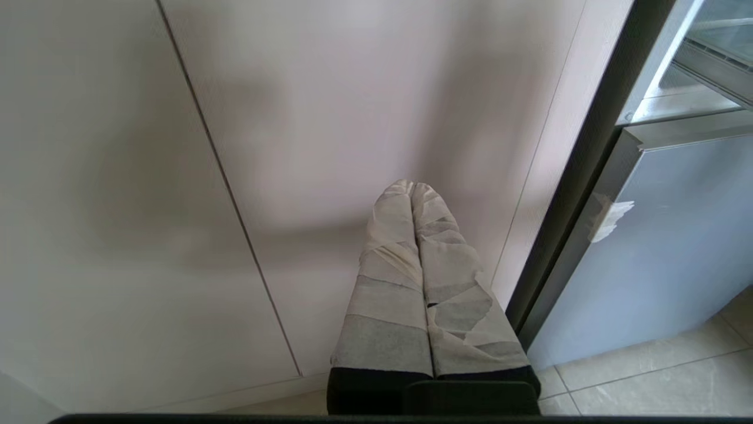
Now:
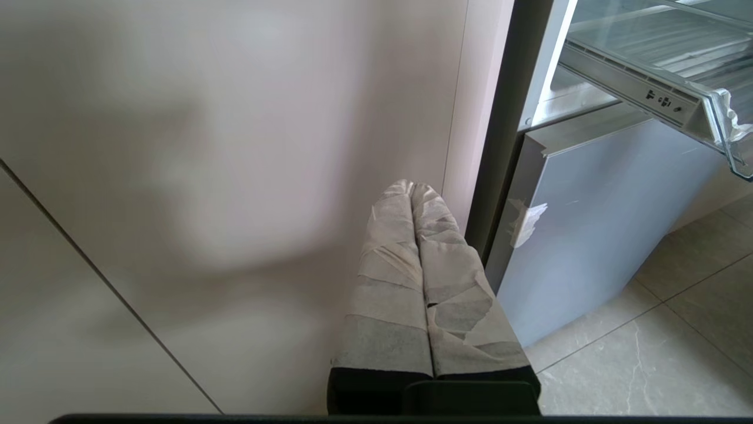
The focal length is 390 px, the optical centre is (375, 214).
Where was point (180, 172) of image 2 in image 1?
[311, 114]
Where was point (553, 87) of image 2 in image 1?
[662, 84]
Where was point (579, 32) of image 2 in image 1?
[703, 30]
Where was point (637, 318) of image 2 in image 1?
[716, 358]
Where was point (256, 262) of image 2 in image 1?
[350, 209]
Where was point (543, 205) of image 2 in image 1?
[630, 202]
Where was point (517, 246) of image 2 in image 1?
[595, 241]
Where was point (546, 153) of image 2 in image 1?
[642, 148]
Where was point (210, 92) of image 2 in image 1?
[349, 46]
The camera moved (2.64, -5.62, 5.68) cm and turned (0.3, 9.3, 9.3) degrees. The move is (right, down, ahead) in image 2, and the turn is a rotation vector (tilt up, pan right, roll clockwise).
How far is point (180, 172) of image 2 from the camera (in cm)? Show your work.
Match in image 1: (311, 114)
Lens distortion: small
Without the rotation = (311, 114) rotated by (-0.3, -9.3, -9.3) degrees = (228, 129)
Shift in x = 228 - 180 = 48 px
Pixels from centre = 228 - 375 = -147 px
Depth = (focal length * move right - pixels from centre * move ahead) / shift = (390 * 2.64 - (-147) * 5.68) / 48 = (1029.6 - (-834.96)) / 48 = 1864.56 / 48 = 38.8 cm
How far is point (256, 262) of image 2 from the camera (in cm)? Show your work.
Match in image 1: (350, 209)
Lens distortion: small
Without the rotation = (350, 209) rotated by (-0.3, -9.3, -9.3) degrees = (285, 220)
Shift in y = 220 - 262 = -42 px
Pixels from centre = 220 - 214 = 6 px
Depth = (focal length * move down - pixels from centre * move ahead) / shift = (390 * (-5.62) - 6 * 5.68) / (-42) = (-2191.8 - 34.08) / (-42) = -2225.88 / (-42) = 53.0 cm
